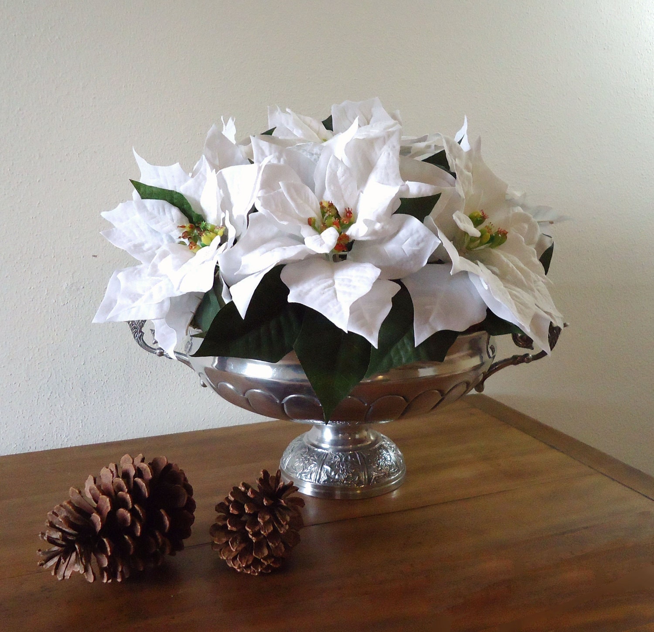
direct distance the pine cone seen at x=120, y=520–the silver pedestal base seen at x=342, y=462 ... 24.1 cm
direct distance the footed silver bowl seen at x=352, y=418–the silk flower arrangement seen at x=333, y=249 ... 15.9 cm
direct distance the spot at pixel x=172, y=539–the white poinsettia flower seen at x=333, y=231 ... 28.2 cm
direct distance the spot at pixel x=254, y=182–the spot at pixel x=347, y=193 ... 7.3 cm
depth of the footed silver bowl seen at x=352, y=418 ... 70.3 cm
the silver pedestal base depth ... 79.5 cm
the silk flower arrangement camera depth ... 63.0 cm
